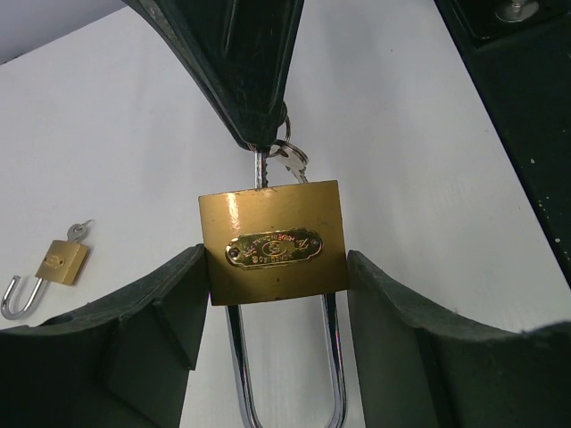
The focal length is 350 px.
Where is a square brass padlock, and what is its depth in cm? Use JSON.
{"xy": [274, 241], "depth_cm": 13.6}
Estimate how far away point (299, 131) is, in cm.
31.6
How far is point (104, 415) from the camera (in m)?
0.072
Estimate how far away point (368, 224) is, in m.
0.256
